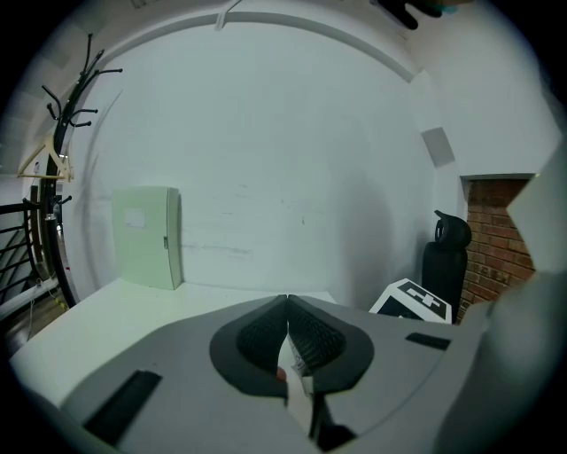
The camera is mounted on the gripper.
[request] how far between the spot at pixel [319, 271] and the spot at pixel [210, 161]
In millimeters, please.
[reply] 524
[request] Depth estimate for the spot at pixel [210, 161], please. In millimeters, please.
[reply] 364
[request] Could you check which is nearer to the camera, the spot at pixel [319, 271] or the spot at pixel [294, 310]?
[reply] spot at pixel [294, 310]
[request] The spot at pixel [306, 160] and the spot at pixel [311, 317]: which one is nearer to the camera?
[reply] spot at pixel [311, 317]
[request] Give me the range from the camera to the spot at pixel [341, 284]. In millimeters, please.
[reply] 493
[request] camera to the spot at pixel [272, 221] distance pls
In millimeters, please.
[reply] 419
